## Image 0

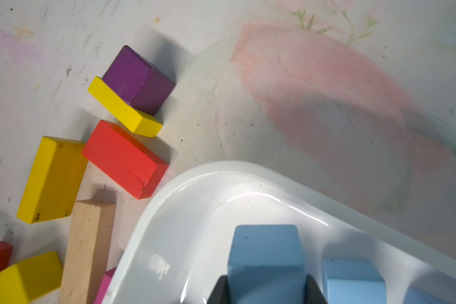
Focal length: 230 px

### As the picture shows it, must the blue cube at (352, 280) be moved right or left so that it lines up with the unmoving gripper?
left

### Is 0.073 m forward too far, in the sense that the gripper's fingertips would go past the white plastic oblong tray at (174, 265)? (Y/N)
Y

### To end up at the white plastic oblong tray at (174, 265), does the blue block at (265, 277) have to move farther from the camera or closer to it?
farther

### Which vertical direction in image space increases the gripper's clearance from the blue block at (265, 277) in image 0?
down

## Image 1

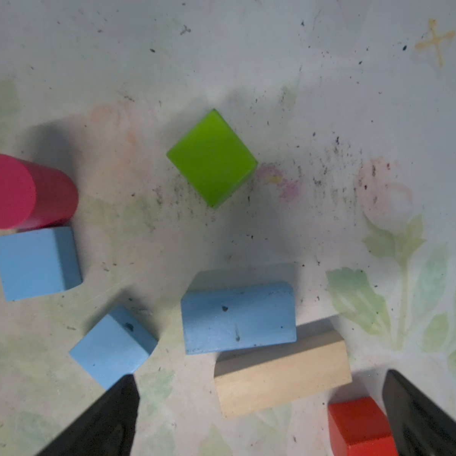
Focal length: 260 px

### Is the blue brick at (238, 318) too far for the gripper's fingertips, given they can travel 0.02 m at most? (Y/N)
Y

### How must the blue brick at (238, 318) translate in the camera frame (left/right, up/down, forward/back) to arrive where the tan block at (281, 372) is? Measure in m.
0.024 m right, then 0.030 m down, then 0.006 m forward

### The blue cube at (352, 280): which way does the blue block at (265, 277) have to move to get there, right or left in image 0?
right

